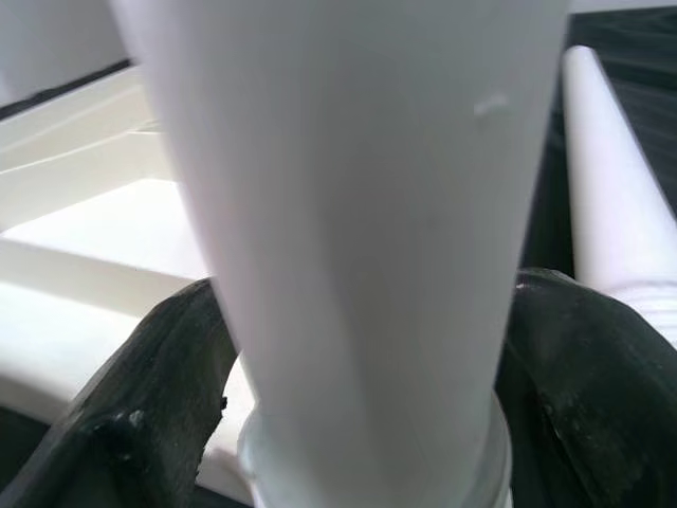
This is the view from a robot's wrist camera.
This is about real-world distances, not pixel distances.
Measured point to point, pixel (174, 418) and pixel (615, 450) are 6.6 cm apart.
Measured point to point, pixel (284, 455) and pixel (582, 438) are 4.7 cm apart.
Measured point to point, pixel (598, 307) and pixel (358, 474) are 4.5 cm apart.
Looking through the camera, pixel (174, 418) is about 6.8 cm away.
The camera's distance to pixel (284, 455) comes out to 6.9 cm.
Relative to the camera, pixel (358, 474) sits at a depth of 6.6 cm.
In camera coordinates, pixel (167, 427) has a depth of 6.7 cm.
